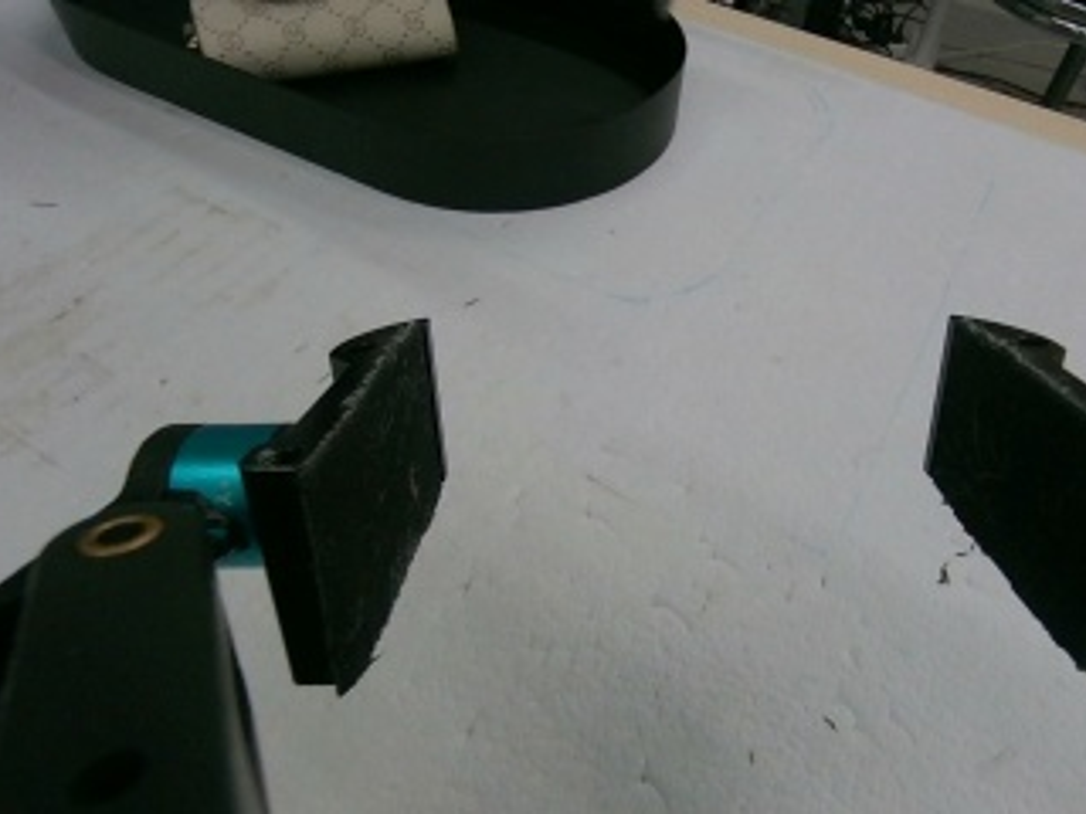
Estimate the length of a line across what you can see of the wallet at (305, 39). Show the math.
Actual size ≈ 10.4 cm
Edges: (191, 39), (456, 39)
Size in pixels = 456 - 191 = 265 px
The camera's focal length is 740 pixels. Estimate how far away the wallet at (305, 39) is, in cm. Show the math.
Distance from the camera = focal length · actual size / size in pixels = 740 · 10.4 / 265 = 29.0 cm
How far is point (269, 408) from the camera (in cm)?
20.6
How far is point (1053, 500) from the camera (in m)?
0.088
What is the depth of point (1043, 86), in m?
1.680
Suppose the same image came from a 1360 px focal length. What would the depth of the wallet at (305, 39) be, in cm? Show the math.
Distance from the camera = focal length · actual size / size in pixels = 1360 · 10.4 / 265 = 53.4 cm
